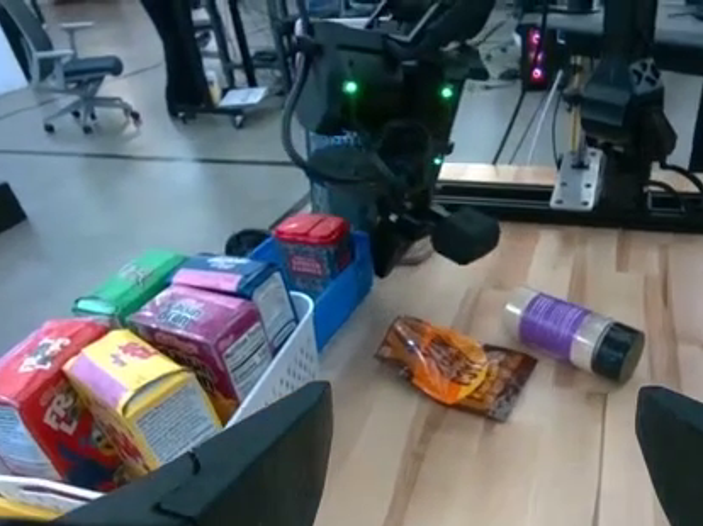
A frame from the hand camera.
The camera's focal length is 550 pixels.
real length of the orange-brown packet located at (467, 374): 11.7 centimeters
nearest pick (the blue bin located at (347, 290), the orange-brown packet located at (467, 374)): the orange-brown packet
